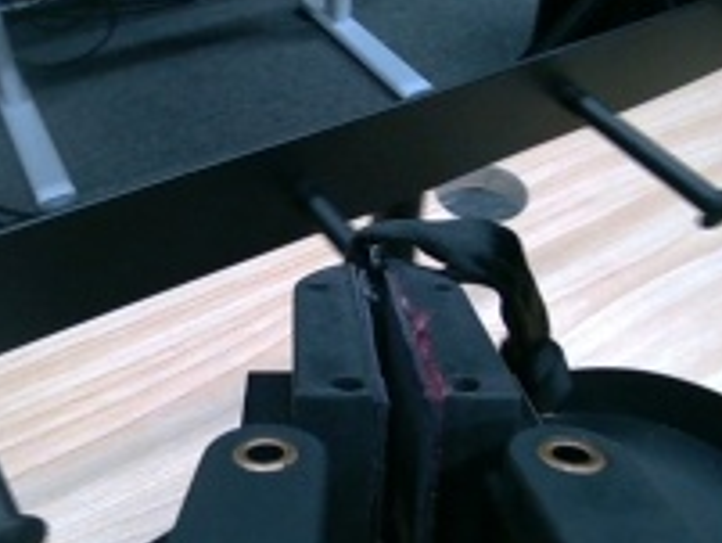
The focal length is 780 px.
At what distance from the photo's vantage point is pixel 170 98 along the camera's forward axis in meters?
1.596

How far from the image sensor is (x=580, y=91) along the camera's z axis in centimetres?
16.7

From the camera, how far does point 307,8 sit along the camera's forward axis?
6.000 feet

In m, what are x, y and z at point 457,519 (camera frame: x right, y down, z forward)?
(0.010, 0.025, 0.080)

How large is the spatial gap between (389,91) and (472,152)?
4.979 ft

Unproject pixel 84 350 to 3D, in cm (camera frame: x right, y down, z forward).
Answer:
(-12.5, 3.6, 34.3)

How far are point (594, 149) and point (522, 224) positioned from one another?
0.083 metres

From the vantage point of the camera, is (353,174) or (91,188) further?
(91,188)

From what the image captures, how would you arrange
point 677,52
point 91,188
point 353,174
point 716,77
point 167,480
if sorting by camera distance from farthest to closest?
1. point 91,188
2. point 716,77
3. point 167,480
4. point 677,52
5. point 353,174

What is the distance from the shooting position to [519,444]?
75 mm

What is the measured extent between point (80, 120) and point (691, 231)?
136.6 cm

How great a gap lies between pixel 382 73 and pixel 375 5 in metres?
0.362

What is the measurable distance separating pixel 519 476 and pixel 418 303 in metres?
0.031

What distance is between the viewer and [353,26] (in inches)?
69.20

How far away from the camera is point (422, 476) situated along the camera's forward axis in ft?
0.260

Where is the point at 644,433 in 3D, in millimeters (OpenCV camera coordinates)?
(113, 65, 322)

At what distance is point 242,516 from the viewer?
62mm

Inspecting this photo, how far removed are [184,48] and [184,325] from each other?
1505mm

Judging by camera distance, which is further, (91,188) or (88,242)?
(91,188)

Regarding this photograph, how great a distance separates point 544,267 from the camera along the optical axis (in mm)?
391

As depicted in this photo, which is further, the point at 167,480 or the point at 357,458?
the point at 167,480

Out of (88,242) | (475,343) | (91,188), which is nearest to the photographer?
(475,343)

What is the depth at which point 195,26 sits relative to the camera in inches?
70.86
